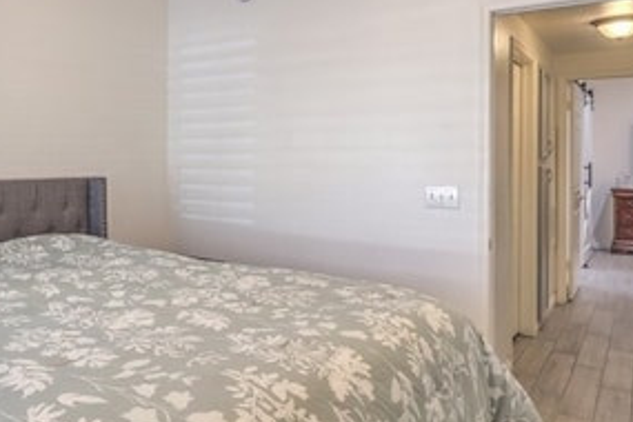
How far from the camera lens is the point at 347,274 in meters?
3.43

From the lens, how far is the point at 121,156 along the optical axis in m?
3.43

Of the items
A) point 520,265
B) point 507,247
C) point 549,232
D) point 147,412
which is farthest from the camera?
point 549,232

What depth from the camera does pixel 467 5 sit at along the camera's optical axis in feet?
10.0

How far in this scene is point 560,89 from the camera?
6.16 meters

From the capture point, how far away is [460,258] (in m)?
3.16

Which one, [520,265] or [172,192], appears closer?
[172,192]

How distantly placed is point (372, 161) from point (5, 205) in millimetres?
1903

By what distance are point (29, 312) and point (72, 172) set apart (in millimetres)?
1634

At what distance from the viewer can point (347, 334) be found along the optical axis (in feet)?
5.16

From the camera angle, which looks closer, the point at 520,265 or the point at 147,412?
the point at 147,412

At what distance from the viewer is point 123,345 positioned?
139 cm

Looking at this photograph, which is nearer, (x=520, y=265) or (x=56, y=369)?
(x=56, y=369)

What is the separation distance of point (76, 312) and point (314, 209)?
1942 mm

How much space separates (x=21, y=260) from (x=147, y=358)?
4.36ft

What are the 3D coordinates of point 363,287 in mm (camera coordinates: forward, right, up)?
(2101, 132, -249)

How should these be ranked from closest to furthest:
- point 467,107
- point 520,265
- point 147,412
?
point 147,412 < point 467,107 < point 520,265

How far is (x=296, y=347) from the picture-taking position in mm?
1431

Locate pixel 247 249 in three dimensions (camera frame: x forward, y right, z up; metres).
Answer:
(3.64, -0.44, -0.23)

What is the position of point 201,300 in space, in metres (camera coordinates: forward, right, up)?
(1.84, -0.37, -0.28)

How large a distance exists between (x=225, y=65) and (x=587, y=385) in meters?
2.82

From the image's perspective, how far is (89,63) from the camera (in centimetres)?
317

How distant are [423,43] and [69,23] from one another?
1.89 m
